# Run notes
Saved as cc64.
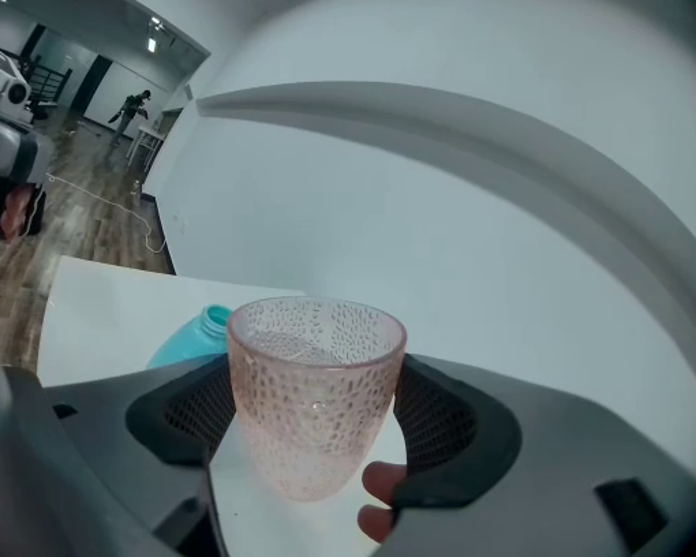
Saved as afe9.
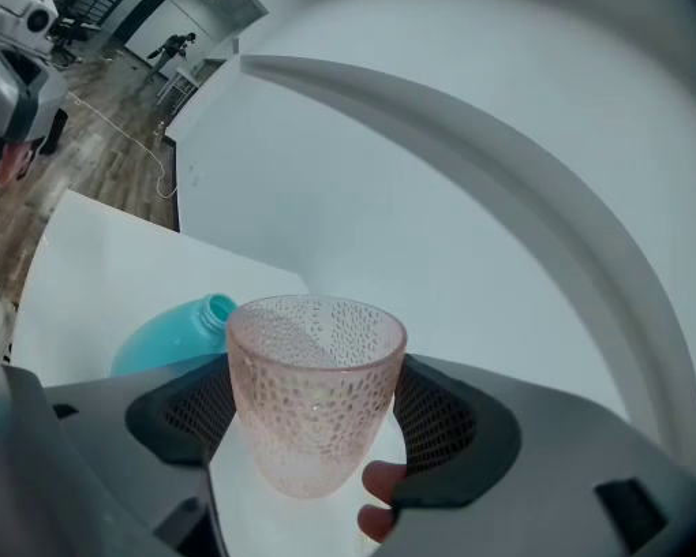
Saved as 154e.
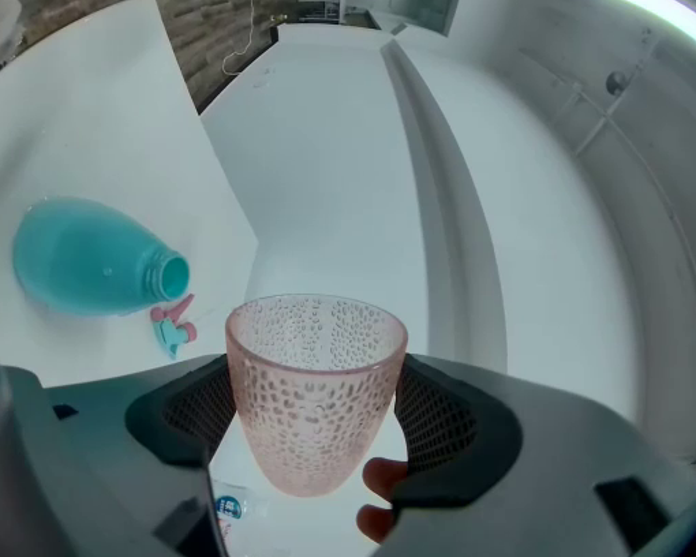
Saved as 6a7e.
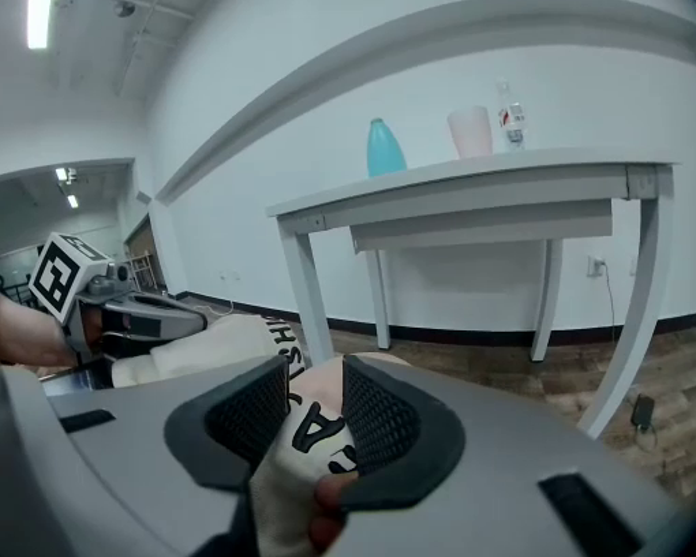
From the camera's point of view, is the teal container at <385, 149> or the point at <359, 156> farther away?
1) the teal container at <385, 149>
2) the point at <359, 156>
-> 2) the point at <359, 156>
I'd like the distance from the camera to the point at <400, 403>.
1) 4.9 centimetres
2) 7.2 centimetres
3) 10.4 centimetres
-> 2) 7.2 centimetres
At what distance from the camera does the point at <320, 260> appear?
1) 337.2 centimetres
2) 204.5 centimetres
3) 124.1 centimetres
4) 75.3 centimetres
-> 3) 124.1 centimetres
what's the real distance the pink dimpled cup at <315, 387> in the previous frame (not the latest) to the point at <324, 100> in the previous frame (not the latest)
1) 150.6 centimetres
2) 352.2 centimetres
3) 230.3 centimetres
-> 1) 150.6 centimetres
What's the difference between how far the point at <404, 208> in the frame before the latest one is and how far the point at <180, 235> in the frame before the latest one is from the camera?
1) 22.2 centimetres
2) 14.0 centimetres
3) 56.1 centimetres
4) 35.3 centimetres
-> 3) 56.1 centimetres
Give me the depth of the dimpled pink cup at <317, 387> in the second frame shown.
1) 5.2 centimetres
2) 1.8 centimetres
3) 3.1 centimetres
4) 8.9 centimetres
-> 1) 5.2 centimetres
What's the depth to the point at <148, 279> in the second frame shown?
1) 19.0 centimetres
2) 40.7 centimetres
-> 1) 19.0 centimetres
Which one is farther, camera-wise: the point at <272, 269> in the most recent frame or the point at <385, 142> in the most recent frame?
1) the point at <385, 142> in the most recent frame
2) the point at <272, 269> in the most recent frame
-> 2) the point at <272, 269> in the most recent frame
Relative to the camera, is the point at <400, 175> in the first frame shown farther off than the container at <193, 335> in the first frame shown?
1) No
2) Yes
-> 2) Yes
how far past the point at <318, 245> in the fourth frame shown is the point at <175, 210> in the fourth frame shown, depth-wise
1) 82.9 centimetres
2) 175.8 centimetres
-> 1) 82.9 centimetres
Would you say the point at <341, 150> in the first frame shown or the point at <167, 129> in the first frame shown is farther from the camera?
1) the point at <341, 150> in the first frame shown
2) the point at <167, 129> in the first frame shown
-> 2) the point at <167, 129> in the first frame shown
